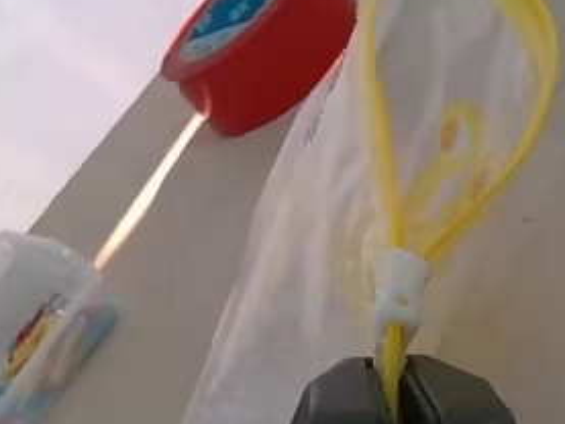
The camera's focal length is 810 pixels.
Estimate the camera's range to the spot at x=437, y=416. Round it. Reply in plain English.

The spot at x=437, y=416 sits about 8 centimetres away.

Need depth of the spot at x=127, y=225 from the camera. Round it. Reply in plain English.

The spot at x=127, y=225 sits about 48 centimetres away.

distance from camera to the spot at x=137, y=166? Round it. Reply in plain English.

54 centimetres.

For this photo, is the spot at x=123, y=168 or the spot at x=33, y=319 closer to the camera? Reply in plain English.

The spot at x=33, y=319 is nearer.

Looking at this photo, what's the depth of the spot at x=131, y=353? Round it. Reply in plain English.

Roughly 37 centimetres from the viewpoint.

the depth at the spot at x=121, y=310? Round it. Reply in plain English.

Looks like 41 centimetres.

Based on this photo, what's the distance between the spot at x=131, y=353 and the spot at x=123, y=168? Round it. Reply in plain English.

Just about 21 centimetres.

